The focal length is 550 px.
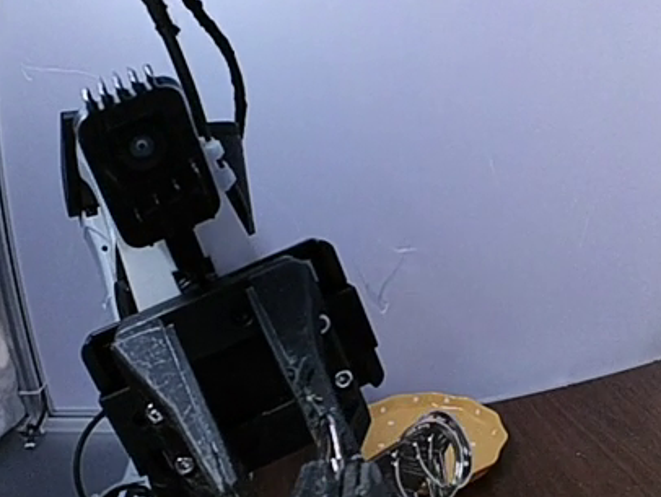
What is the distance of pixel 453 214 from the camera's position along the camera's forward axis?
720 mm

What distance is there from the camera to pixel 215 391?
0.635 feet

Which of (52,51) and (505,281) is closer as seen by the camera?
(52,51)

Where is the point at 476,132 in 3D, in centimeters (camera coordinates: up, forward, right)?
(14.9, 69.5, 19.1)

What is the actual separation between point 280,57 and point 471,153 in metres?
0.276

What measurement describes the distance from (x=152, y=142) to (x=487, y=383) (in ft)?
2.380

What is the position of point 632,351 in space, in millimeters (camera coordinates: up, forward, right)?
(-179, 811, 494)

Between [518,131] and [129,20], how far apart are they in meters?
0.525

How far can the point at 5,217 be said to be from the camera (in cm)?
64.8

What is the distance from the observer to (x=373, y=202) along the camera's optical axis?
705 mm

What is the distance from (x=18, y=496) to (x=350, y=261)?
51.4 centimetres

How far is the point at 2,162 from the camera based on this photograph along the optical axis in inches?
24.87

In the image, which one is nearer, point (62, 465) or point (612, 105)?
point (62, 465)

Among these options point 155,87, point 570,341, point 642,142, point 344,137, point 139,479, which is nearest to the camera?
point 155,87

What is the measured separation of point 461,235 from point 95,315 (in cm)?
50.4

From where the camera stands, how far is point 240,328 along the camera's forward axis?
0.187 m

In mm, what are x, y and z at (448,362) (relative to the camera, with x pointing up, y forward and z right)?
(-165, 772, 168)

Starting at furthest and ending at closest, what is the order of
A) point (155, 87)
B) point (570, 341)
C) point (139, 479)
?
point (570, 341) → point (139, 479) → point (155, 87)

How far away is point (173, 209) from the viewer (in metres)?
0.180

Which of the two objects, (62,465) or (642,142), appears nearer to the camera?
(62,465)

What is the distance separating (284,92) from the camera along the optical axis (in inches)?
25.80

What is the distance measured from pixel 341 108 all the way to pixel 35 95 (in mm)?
395

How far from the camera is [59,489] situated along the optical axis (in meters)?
0.558
